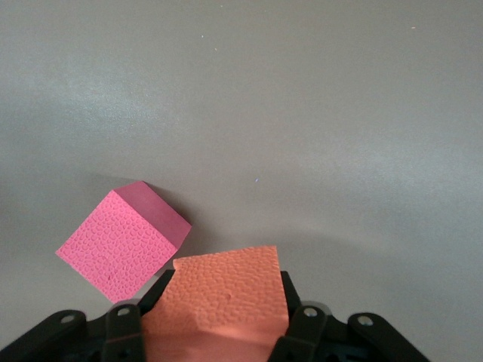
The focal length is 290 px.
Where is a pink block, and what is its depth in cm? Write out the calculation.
Position in the image: (133, 233)
Edge pixels: (90, 281), (162, 200)
Span in the image = √((162 − 90)² + (281 − 200)²) = 108 px
Real span ≈ 7.9 cm
Distance from the camera = focal length × real span ÷ span in the image = 290 × 7.9 ÷ 108 = 21.2 cm
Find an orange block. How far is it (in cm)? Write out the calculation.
Position in the image: (220, 311)
Edge pixels: (155, 304), (285, 303)
Span in the image = √((285 − 155)² + (304 − 303)²) = 130 px
Real span ≈ 4.8 cm
Distance from the camera = focal length × real span ÷ span in the image = 290 × 4.8 ÷ 130 = 10.7 cm
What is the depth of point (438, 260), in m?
0.263
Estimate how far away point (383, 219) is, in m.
0.258
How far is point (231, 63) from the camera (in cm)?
24.2
